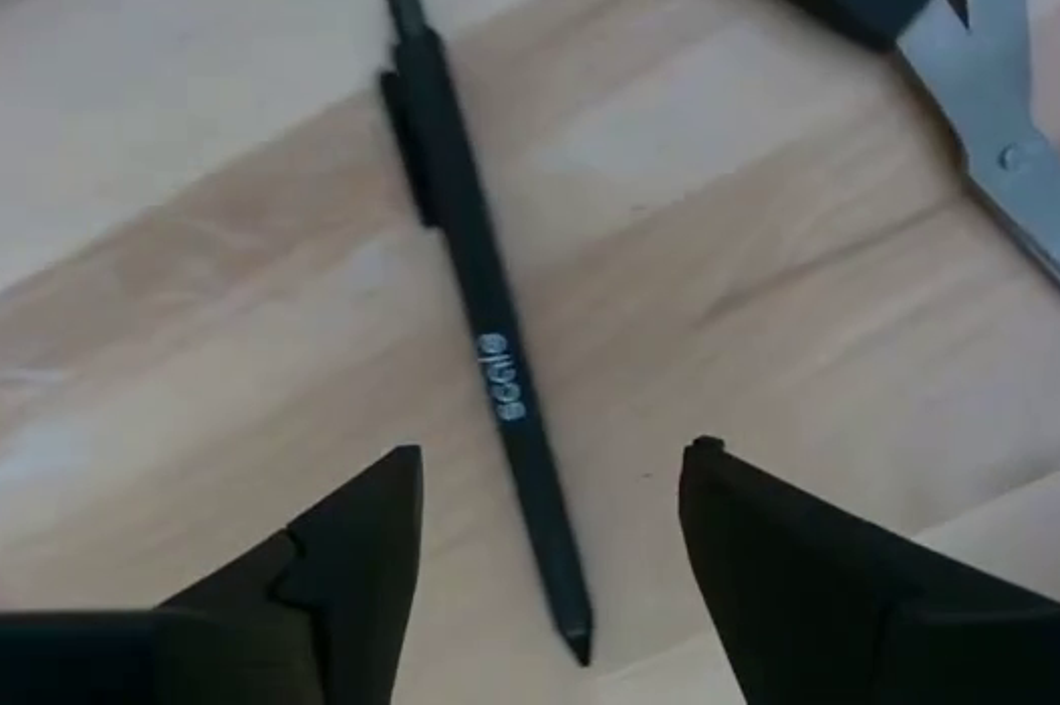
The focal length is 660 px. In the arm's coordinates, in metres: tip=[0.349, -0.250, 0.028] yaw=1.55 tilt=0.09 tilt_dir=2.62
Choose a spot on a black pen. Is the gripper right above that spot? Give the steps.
Black pen: at (418, 87)
Spot straight below the gripper: (527, 408)
Gap right in the image: about -0.020 m
Gap up in the image: about 0.063 m
Image right, in the arm's axes = (cos(yaw), sin(yaw)) = (cos(1.55), sin(1.55)) = (0.021, 1.000)
Image up, in the arm's axes = (-sin(yaw), cos(yaw)) = (-1.000, 0.021)
Move = gap right * image right + gap up * image up = -0.020 * (0.021, 1.000) + 0.063 * (-1.000, 0.021) = (-0.063, -0.019) m
Target = tip + move = (0.349, -0.250) + (-0.063, -0.019) = (0.286, -0.269) m
Distance to move = sqrt((-0.063)^2 + (-0.019)^2) = 0.066 m
Lined up (within 0.02 m)? 0.066 >= 0.02, so no
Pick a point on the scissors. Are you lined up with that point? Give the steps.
Scissors: at (950, 21)
Spot straight below the gripper: (527, 408)
Gap right in the image: about 0.075 m
Gap up in the image: about 0.074 m
Image right, in the arm's axes = (cos(yaw), sin(yaw)) = (cos(1.55), sin(1.55)) = (0.021, 1.000)
Image up, in the arm's axes = (-sin(yaw), cos(yaw)) = (-1.000, 0.021)
Move = gap right * image right + gap up * image up = 0.075 * (0.021, 1.000) + 0.074 * (-1.000, 0.021) = (-0.072, 0.077) m
Target = tip + move = (0.349, -0.250) + (-0.072, 0.077) = (0.277, -0.173) m
Distance to move = sqrt((-0.072)^2 + 0.077^2) = 0.105 m
Lined up (within 0.02 m)? 0.105 >= 0.02, so no
